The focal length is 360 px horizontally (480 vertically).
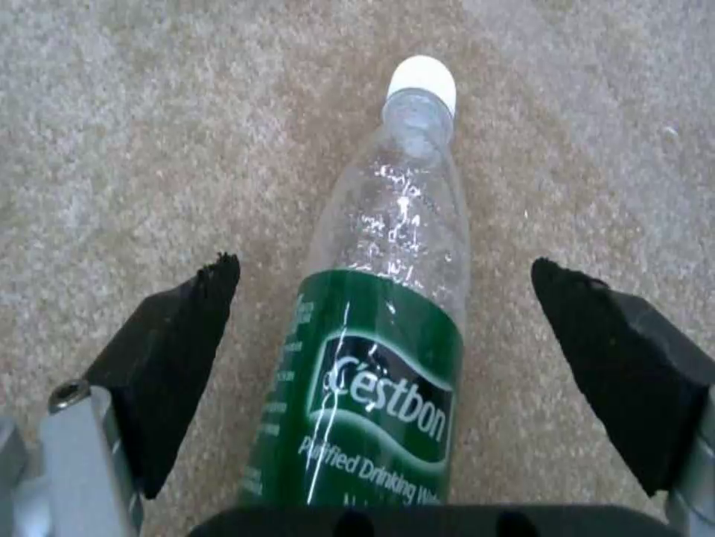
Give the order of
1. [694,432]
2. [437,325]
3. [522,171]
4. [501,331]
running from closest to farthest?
[694,432] → [437,325] → [501,331] → [522,171]

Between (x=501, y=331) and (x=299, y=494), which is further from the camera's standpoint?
(x=501, y=331)

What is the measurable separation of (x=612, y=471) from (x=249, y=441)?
6.25 inches

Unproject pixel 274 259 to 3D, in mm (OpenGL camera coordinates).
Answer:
(-37, 3, -161)

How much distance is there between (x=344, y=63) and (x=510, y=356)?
0.145m

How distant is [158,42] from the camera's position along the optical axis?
0.184 meters

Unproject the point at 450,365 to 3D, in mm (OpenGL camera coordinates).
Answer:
(27, -21, -106)

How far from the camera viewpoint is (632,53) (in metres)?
0.260

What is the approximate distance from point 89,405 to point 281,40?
0.583 feet

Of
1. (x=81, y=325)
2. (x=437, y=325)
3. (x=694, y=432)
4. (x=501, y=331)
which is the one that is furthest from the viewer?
(x=501, y=331)

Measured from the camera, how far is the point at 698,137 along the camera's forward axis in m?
0.246

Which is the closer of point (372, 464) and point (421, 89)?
point (372, 464)

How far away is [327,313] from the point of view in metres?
0.102

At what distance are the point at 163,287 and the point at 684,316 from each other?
26.3 cm

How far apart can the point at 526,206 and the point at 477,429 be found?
0.321 feet

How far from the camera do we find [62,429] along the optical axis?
60 millimetres

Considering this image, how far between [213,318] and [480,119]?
0.175m

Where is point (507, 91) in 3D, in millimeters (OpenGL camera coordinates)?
(93, 82, -224)

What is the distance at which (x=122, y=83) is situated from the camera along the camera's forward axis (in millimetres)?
173

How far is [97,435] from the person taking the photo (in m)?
0.060

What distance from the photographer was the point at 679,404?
73 mm

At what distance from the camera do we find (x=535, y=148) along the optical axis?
0.214 meters

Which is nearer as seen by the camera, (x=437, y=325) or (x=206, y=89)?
(x=437, y=325)
